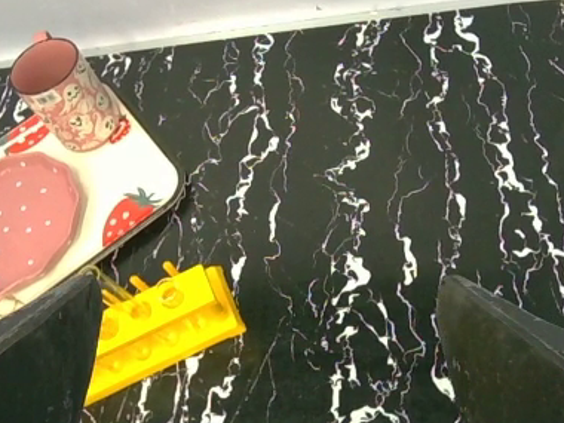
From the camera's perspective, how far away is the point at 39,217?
2.273 feet

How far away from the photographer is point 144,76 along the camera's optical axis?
0.793 m

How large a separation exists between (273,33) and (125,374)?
1.560 feet

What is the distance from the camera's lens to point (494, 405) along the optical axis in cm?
11.0

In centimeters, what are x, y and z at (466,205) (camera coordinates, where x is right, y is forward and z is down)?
(19.0, 60.1, -0.6)

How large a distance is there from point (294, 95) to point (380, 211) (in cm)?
19.8

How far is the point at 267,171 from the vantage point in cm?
67.3

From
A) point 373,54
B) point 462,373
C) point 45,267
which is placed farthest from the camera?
point 373,54

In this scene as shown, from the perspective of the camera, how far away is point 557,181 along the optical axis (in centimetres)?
59.4

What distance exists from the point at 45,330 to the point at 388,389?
1.518ft

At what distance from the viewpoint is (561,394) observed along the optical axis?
85mm

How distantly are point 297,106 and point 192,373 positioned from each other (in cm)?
33.8

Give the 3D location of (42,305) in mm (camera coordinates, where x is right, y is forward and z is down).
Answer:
(-49, 117, 19)

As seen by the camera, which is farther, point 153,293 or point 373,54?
point 373,54

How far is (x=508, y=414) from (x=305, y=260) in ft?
1.657

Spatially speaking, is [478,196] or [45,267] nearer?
[478,196]

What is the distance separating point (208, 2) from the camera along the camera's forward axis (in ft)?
2.560

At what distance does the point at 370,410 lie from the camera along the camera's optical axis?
0.523m

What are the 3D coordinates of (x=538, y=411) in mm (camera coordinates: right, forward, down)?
(41, 93, 32)

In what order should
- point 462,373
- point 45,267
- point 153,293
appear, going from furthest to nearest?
point 45,267, point 153,293, point 462,373

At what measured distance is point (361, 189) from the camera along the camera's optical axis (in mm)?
637

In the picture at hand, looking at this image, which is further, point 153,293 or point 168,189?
point 168,189

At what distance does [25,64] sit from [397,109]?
0.437 meters
